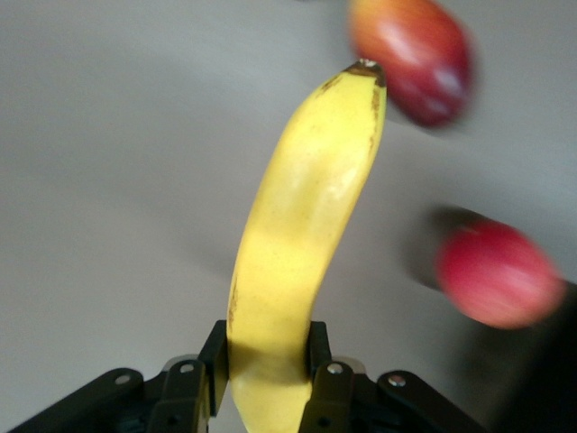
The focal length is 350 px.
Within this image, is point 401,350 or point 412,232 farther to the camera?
point 401,350

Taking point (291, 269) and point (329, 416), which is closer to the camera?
point (329, 416)

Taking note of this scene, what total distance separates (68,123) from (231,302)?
0.325 m

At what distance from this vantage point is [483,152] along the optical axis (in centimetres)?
28.8

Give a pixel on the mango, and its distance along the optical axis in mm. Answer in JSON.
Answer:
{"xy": [410, 54], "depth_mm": 236}

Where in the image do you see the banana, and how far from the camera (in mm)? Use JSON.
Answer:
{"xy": [306, 207], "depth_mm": 118}

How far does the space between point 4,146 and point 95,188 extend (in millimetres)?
113

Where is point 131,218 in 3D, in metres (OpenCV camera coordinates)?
(-0.170, -0.002, 0.369)

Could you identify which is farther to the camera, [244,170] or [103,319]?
[103,319]

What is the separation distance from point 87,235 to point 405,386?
0.385m

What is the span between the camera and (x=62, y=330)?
430 mm

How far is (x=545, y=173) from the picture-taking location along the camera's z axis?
283mm

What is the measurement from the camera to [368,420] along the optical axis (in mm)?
106

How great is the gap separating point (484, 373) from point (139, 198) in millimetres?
386

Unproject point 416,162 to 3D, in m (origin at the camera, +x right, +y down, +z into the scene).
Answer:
(0.107, -0.050, 0.300)

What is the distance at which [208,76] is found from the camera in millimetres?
315

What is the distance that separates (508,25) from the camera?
10.33 inches

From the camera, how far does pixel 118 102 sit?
33.8cm

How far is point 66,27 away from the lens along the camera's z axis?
0.329m
